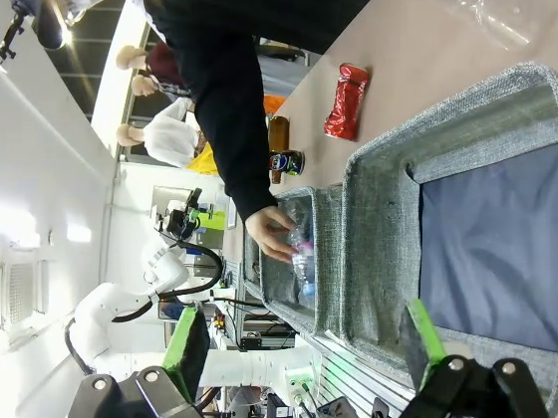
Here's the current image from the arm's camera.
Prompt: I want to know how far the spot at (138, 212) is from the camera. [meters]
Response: 5.115 meters

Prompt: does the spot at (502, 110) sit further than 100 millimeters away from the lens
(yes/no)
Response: yes

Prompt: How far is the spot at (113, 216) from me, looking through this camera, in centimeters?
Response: 503.4 centimeters

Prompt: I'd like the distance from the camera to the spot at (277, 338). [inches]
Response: 92.1 inches

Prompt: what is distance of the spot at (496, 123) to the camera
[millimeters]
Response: 260 millimeters

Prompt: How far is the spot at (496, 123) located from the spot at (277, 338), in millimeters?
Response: 2297 millimeters

